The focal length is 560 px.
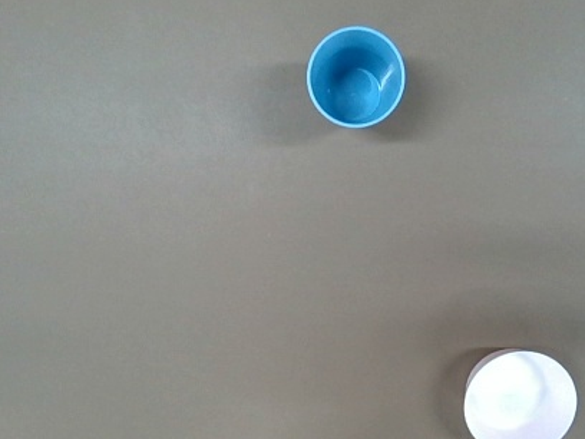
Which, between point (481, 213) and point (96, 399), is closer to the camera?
point (481, 213)

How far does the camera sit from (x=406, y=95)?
1.879 feet

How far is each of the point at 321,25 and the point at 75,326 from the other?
41.7 centimetres

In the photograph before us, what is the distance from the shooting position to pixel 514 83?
561mm

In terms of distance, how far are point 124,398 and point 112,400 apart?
14 mm

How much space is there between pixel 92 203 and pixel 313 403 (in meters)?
0.325

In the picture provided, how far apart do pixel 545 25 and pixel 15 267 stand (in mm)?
612

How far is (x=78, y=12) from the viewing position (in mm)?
595

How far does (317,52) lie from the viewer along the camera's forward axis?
502 millimetres

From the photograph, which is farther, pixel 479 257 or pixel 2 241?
pixel 2 241

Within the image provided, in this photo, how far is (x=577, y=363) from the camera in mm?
580

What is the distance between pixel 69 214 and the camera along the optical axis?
61.6 centimetres

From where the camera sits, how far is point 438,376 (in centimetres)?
59.6

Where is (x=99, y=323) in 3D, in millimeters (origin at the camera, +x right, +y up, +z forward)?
(-213, -116, 625)

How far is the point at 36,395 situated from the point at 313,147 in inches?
16.60

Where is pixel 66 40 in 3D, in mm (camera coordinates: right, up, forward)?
(-227, 179, 599)

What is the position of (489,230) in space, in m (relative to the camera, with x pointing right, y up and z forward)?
(0.209, -0.011, 0.576)

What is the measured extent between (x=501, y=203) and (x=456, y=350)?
0.168 metres

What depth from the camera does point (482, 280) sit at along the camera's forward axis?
58.2 centimetres

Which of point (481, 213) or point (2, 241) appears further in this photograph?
point (2, 241)

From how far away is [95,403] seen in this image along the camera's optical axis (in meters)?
0.635
